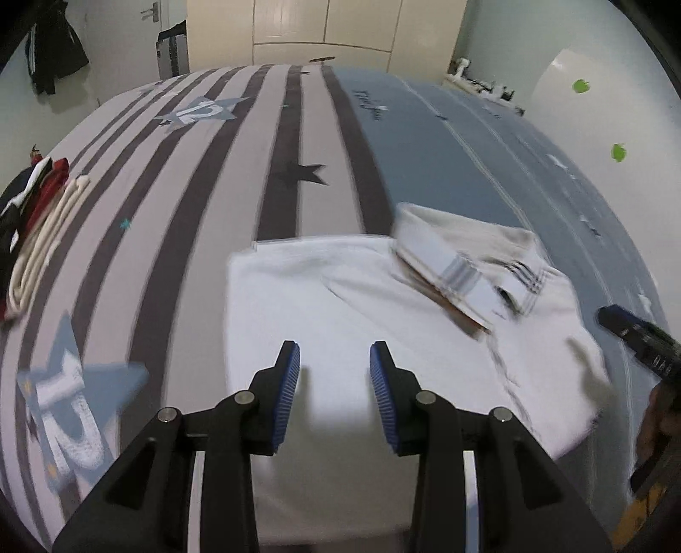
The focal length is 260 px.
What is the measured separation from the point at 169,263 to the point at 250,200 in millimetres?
111

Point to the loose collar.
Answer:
(447, 272)

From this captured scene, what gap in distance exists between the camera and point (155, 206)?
0.816 feet

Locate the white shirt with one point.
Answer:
[340,306]

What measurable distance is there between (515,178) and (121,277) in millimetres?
617

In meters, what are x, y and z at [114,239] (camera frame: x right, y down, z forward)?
(-0.252, -0.046, 0.215)

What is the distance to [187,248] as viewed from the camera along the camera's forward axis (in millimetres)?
219

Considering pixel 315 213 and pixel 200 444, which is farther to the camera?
pixel 315 213

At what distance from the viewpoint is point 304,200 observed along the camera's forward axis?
0.899ft

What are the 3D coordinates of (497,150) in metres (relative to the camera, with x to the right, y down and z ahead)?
(0.362, -0.289, 0.449)

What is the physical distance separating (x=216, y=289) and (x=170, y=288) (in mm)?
45

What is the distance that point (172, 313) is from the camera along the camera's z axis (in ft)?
0.591

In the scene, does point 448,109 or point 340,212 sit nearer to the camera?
point 340,212

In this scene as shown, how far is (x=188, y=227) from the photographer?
235 mm

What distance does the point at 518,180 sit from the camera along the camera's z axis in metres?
0.387

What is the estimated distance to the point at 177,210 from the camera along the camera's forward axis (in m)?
0.248

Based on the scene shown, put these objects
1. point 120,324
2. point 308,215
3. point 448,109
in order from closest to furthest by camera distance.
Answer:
point 120,324
point 308,215
point 448,109

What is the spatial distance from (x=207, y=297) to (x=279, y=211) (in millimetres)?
118

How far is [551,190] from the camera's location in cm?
40.2

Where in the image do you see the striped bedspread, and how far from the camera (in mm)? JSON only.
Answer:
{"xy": [204, 179], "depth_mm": 281}
